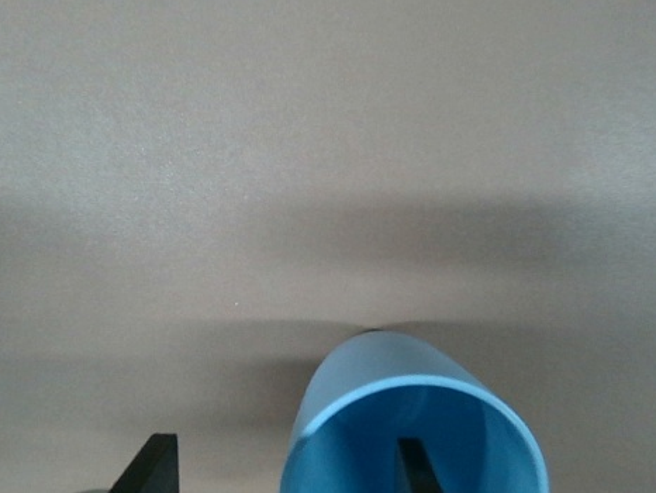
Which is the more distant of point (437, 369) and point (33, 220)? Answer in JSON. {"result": "point (33, 220)"}
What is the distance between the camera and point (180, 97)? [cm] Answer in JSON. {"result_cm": 24.6}
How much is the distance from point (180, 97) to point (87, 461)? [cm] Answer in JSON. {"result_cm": 18.0}
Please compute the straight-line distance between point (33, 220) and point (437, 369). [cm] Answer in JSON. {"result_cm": 19.5}
